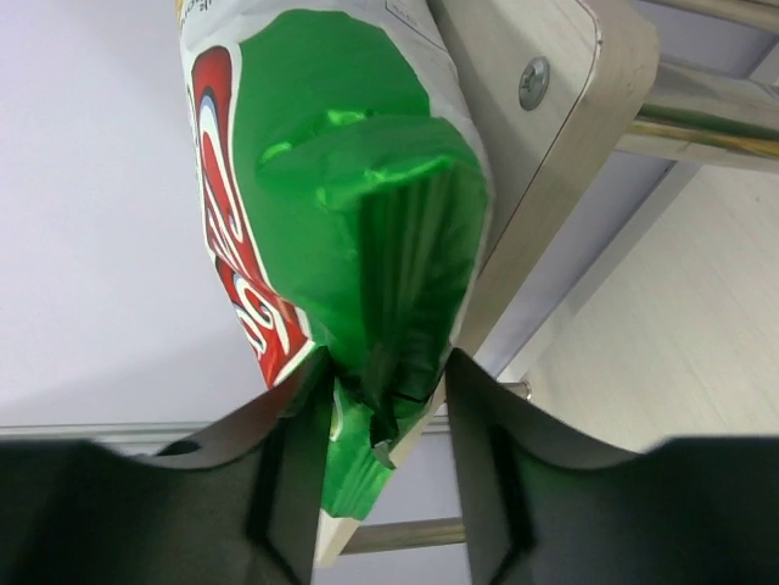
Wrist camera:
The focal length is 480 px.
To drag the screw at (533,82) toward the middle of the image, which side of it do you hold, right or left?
Left.

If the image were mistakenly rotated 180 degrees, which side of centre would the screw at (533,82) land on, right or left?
Left.

